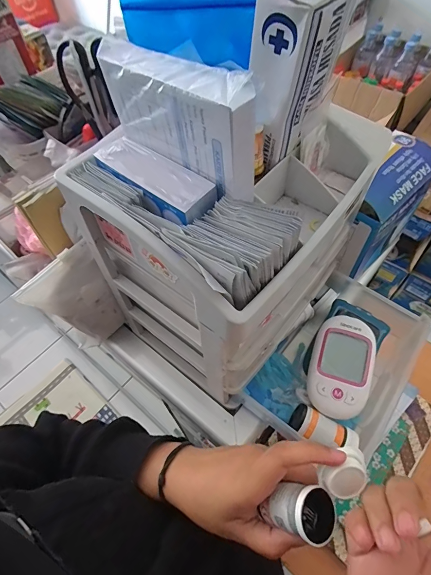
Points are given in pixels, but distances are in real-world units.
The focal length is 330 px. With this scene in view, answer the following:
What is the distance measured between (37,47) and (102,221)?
0.635 metres

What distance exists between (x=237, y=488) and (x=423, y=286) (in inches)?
57.28

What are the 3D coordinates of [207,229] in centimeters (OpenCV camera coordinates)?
(-0.5, -3.3, 19.2)

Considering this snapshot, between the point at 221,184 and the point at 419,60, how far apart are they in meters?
1.489

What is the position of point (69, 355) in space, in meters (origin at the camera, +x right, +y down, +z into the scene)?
(-0.641, 0.298, 1.466)

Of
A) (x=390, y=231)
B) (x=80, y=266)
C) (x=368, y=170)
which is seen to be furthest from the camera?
(x=390, y=231)

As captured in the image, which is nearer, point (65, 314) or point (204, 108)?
point (204, 108)

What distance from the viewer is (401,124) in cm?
113.0

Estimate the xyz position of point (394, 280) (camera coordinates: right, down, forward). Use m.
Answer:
(0.792, -0.031, 1.476)

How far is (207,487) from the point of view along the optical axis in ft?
0.827

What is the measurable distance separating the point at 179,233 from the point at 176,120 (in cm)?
6.3

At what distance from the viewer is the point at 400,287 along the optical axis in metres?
1.474

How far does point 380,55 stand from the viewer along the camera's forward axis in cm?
124.9

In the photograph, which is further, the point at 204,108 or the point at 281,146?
the point at 281,146

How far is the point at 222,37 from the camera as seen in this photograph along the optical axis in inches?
8.46

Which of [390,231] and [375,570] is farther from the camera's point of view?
[390,231]

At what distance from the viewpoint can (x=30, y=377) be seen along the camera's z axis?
1.452 meters

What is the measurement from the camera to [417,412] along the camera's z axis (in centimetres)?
60.0

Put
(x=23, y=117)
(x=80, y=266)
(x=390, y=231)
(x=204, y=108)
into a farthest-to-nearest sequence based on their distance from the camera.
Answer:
(x=23, y=117)
(x=390, y=231)
(x=80, y=266)
(x=204, y=108)

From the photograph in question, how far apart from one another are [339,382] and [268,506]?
0.397 feet

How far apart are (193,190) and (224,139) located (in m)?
0.037

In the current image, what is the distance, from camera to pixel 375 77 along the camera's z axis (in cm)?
127.2

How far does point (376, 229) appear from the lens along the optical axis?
0.330 metres
